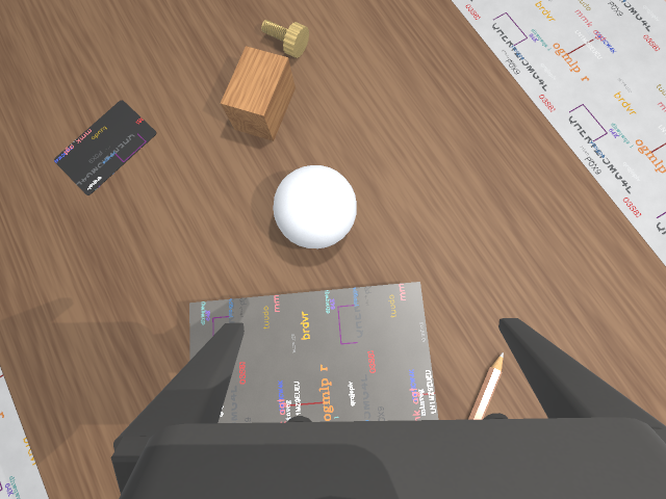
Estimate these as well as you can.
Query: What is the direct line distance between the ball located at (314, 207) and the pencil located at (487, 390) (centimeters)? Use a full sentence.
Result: The distance of the ball located at (314, 207) from the pencil located at (487, 390) is about 19.1 centimeters.
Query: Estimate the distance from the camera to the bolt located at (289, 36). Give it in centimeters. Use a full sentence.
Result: Along the camera's viewing axis, the bolt located at (289, 36) is 40.7 centimeters out.
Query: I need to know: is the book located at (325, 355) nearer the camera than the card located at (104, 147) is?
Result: Yes.
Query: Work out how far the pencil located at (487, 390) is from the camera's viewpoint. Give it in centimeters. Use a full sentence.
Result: The pencil located at (487, 390) has a depth from the camera of 34.2 centimeters.
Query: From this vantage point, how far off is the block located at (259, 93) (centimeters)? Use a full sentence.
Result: From the lens, the block located at (259, 93) is about 37.5 centimeters away.
